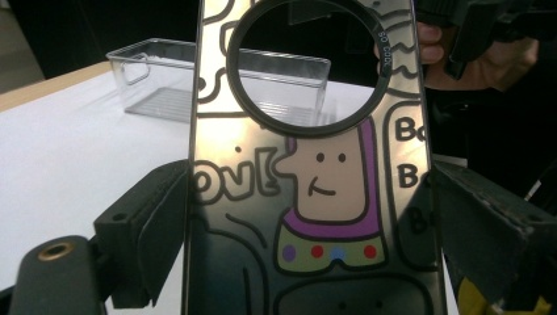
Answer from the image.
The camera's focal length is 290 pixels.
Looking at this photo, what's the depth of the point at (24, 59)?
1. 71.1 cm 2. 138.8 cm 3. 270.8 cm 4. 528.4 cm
2
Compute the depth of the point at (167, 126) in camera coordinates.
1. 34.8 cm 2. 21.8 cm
1
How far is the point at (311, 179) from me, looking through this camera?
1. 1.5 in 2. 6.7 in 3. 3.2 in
3
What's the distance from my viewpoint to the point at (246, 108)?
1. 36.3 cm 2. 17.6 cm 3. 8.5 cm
3
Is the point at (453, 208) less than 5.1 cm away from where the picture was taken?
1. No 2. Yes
1
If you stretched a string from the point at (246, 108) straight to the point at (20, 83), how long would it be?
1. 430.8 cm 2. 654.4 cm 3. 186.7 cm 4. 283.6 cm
3
